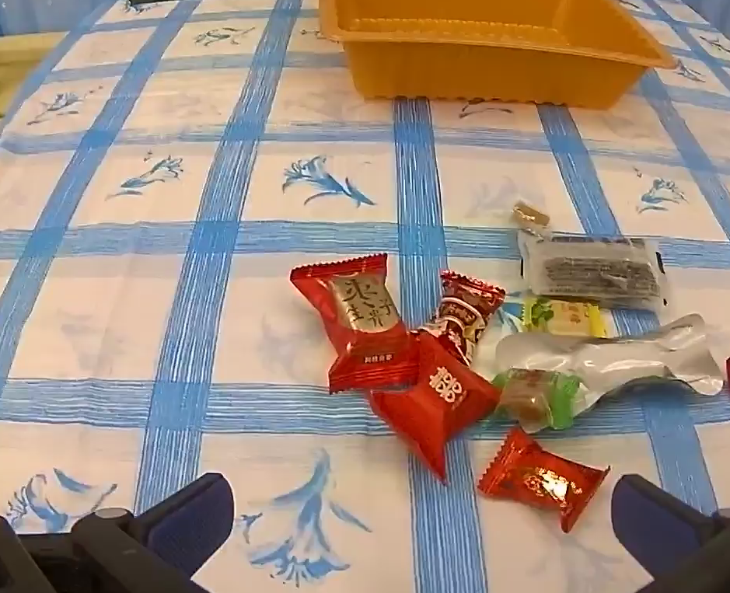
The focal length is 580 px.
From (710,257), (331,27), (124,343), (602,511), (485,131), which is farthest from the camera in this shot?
(485,131)

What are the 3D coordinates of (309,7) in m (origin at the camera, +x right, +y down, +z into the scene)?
(-0.064, -0.302, 0.552)

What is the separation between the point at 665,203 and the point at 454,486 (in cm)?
26.1

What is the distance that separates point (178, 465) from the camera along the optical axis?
0.773 ft

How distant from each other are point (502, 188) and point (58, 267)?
280mm

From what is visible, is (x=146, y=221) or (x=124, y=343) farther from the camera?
(x=146, y=221)

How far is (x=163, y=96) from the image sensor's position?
1.416 ft

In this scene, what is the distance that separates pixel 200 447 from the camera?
0.242 meters

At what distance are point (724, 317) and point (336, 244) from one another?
23.3 cm

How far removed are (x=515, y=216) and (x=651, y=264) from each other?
0.082m

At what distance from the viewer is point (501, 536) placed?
21.6 cm

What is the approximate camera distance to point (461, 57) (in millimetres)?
377

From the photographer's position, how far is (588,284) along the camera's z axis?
0.940 ft

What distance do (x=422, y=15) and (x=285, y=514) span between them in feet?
1.564

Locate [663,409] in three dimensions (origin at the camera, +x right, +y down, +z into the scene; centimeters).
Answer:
(14.7, 5.5, 25.6)

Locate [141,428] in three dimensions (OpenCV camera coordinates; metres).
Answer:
(-0.103, 0.058, 0.247)

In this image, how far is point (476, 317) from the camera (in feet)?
0.908

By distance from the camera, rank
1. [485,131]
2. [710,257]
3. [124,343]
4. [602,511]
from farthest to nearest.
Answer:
1. [485,131]
2. [710,257]
3. [124,343]
4. [602,511]

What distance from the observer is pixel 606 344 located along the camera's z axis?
256 millimetres

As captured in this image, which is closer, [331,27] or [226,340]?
[226,340]

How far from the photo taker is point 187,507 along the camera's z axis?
11.2 cm

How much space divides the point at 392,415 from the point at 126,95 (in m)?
0.368

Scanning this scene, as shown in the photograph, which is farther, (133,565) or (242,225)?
(242,225)
